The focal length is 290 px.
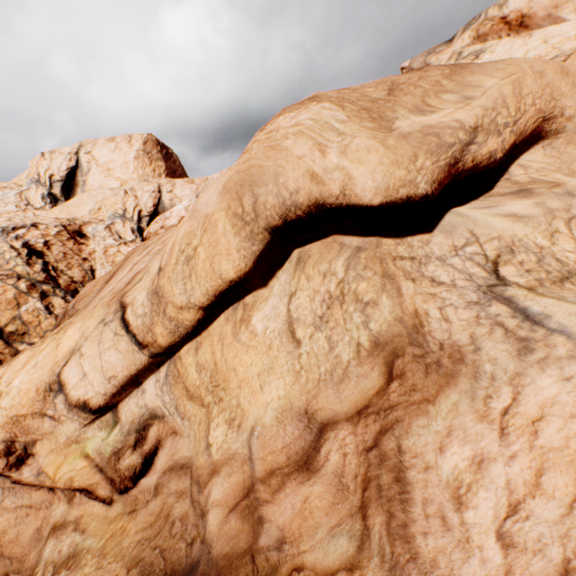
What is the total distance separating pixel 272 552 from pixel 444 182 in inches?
326

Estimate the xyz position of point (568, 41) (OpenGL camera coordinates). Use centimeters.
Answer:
(1786, 1568, -1834)

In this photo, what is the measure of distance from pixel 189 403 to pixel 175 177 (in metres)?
72.7

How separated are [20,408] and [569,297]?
12.2 metres

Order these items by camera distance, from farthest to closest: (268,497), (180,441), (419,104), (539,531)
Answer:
1. (180,441)
2. (419,104)
3. (268,497)
4. (539,531)

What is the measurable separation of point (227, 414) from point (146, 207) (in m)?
41.2

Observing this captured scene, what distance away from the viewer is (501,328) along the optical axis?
5.07m

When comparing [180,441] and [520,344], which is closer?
[520,344]

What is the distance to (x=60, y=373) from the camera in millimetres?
7164

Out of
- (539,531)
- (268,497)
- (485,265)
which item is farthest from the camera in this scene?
(485,265)

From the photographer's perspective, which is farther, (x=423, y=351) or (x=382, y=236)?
(x=382, y=236)

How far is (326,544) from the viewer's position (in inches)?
213

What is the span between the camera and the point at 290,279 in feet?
21.8

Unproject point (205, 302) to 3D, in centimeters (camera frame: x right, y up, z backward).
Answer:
(-186, -33, -649)

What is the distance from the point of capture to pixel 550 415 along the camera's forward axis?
13.6 feet

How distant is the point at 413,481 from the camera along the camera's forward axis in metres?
5.02

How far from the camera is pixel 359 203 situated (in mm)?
6070

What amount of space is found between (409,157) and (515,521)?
20.9 ft

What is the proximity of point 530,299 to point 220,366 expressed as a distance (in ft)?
20.7

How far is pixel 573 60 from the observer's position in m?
10.2

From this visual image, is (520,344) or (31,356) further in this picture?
(31,356)

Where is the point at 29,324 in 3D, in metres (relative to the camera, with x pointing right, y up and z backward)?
(-25.51, -3.59, -28.39)

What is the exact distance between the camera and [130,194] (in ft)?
131
